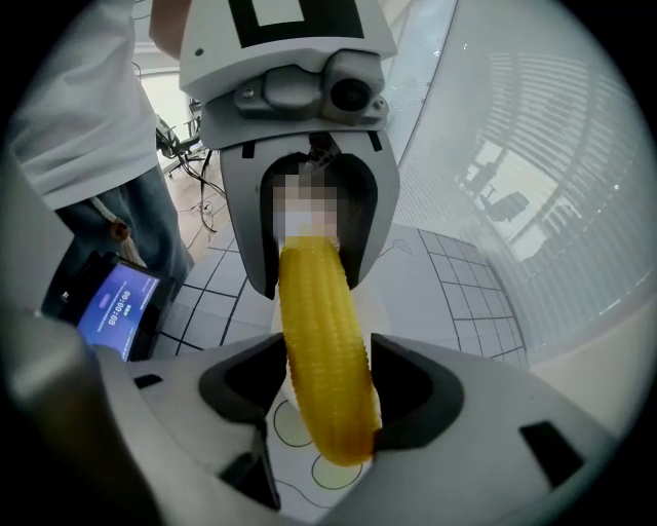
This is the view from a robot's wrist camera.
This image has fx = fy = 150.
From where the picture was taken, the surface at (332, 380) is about 2.6in away.
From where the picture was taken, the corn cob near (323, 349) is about 3.0in away.
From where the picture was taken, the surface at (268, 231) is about 3.2in away.
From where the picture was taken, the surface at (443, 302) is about 7.9in away.
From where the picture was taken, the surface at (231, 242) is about 8.4in away.
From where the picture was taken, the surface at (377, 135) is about 2.9in away.
